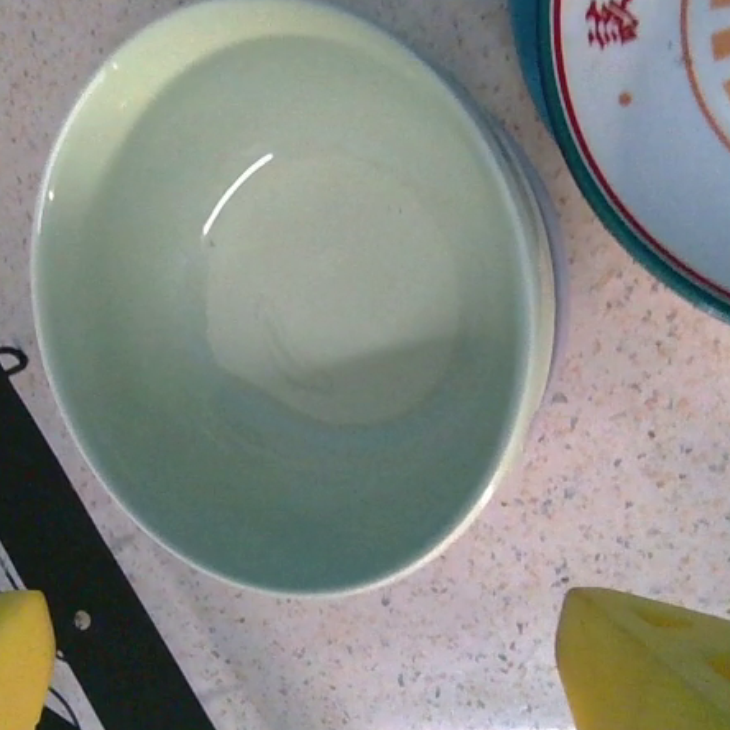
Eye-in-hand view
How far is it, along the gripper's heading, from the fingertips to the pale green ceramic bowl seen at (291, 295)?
Around 17.0 centimetres.

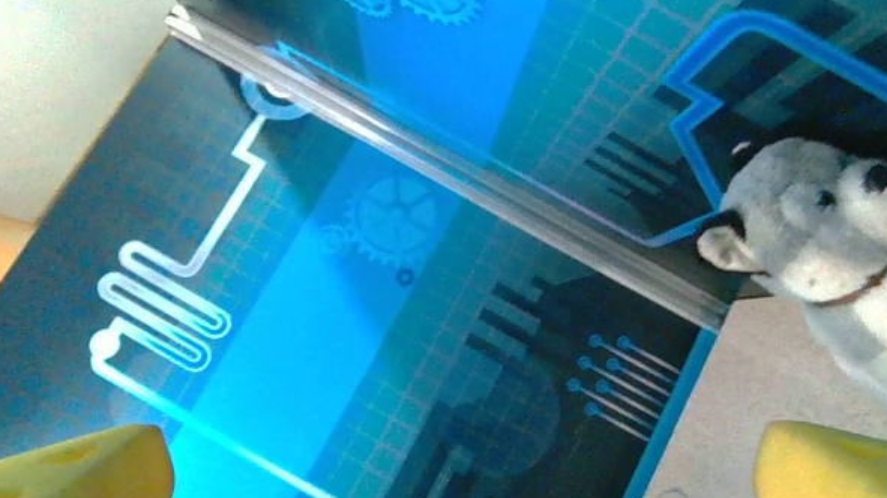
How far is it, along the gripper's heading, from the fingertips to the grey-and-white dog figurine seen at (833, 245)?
Around 25.9 centimetres.

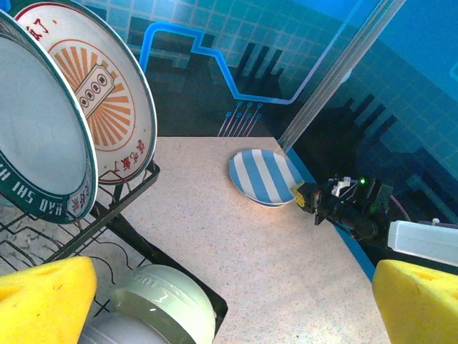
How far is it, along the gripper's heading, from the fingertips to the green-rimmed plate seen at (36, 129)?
Around 17.6 centimetres.

